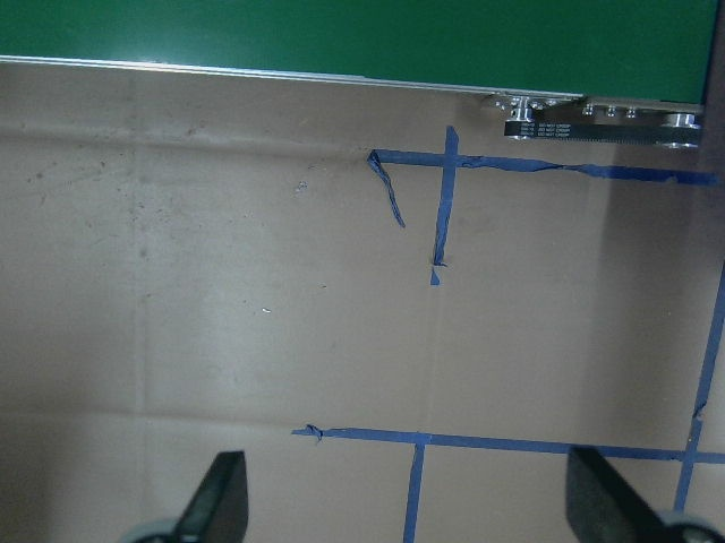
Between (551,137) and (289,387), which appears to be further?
(289,387)

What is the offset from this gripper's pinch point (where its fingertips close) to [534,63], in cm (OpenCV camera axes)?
(9.8, -19.2, 18.1)

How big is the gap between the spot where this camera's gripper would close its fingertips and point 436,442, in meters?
0.324

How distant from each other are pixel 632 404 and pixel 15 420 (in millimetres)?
545

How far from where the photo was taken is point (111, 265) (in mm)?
440

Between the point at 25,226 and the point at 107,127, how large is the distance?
110mm

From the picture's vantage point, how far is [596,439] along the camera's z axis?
0.463 meters

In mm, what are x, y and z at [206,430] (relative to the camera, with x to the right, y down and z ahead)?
(-140, 141, 466)

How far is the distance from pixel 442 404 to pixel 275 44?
314 millimetres

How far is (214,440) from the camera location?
0.468m

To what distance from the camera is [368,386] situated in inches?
17.99

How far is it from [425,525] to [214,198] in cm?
34.5

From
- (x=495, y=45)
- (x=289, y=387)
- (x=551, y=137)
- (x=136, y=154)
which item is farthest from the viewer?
(x=289, y=387)

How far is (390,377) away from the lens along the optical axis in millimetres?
455

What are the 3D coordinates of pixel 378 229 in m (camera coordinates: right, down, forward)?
(0.012, -0.035, 0.432)

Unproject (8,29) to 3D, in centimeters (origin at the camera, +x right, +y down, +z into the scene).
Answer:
(-23.4, -15.9, 34.3)

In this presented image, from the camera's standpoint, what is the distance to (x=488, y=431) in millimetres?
463

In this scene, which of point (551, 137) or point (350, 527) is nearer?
point (551, 137)

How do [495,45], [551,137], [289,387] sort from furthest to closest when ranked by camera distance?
[289,387] > [551,137] > [495,45]

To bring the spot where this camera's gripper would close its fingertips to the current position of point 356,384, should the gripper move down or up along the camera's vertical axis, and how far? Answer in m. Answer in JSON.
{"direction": "down", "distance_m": 0.040}

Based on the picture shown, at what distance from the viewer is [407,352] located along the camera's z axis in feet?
1.479

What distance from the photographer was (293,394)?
0.459m

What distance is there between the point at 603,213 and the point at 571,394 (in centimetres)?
15.7

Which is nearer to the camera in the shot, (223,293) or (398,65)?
(398,65)

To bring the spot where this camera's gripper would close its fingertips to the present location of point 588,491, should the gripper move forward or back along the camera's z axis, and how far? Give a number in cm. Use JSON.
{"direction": "back", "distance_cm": 3.0}

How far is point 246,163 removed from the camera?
0.424 m

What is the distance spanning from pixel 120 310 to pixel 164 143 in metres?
0.146
